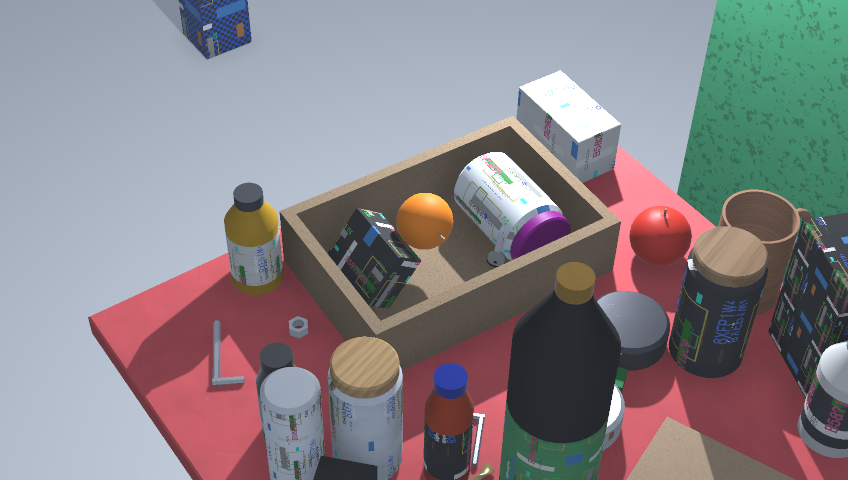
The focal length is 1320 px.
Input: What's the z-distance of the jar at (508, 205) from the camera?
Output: 4.6 ft
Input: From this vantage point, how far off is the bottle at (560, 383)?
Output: 3.4 ft
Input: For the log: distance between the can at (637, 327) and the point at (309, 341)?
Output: 1.1 ft
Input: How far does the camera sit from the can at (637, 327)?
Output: 4.4 ft
